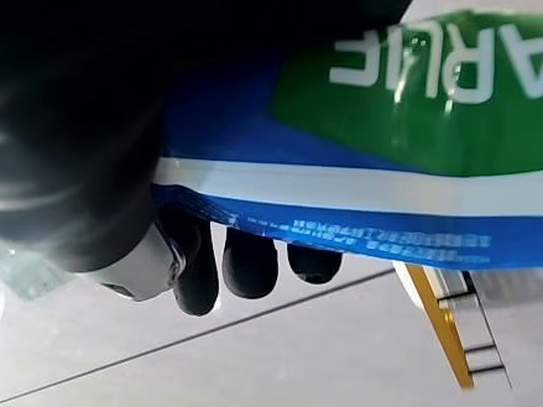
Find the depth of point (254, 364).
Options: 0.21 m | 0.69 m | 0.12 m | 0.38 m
0.69 m
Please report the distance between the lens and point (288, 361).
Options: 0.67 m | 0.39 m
0.67 m
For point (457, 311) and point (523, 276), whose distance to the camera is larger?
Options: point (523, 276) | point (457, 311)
point (523, 276)
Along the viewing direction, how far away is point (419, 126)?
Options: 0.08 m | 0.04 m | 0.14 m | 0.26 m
0.08 m
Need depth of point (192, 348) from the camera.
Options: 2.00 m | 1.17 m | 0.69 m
0.69 m
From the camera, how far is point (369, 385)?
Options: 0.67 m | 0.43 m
0.67 m
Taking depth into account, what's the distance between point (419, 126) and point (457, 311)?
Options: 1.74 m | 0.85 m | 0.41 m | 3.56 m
0.41 m
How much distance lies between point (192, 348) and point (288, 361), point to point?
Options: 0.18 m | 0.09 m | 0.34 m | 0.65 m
0.18 m
